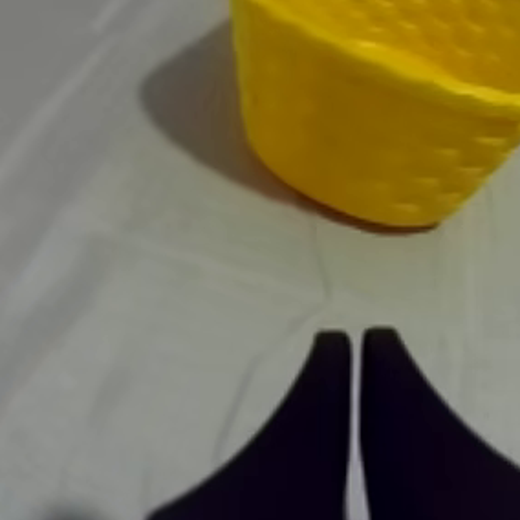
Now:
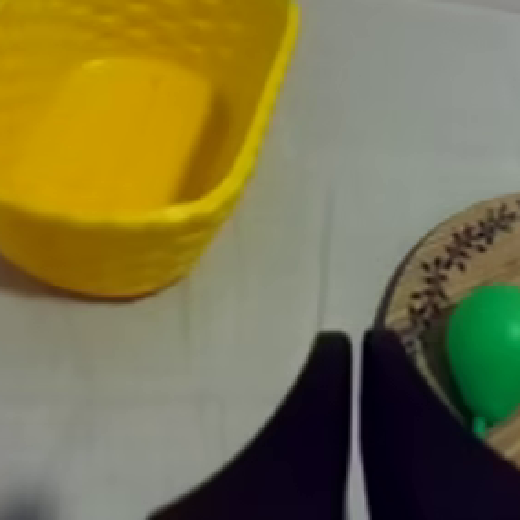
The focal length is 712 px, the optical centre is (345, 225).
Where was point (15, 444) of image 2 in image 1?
[226, 324]
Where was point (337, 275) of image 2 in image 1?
out of view
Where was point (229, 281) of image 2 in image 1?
[479, 245]
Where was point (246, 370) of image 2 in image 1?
[491, 324]
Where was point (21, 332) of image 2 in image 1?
[256, 228]
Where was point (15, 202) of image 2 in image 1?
[333, 42]
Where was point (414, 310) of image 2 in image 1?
out of view
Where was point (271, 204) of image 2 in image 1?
out of view
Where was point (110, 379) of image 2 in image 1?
[348, 294]
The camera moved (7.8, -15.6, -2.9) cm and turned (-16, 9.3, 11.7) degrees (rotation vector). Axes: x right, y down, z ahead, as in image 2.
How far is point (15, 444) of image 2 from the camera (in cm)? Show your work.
Same point in image 1: (226, 324)
Lens distortion: too large to triangulate
Estimated depth ≈ 36.4 cm
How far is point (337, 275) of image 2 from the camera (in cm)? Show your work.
Same point in image 1: out of view, so can't triangulate
Estimated depth ≈ 48.4 cm
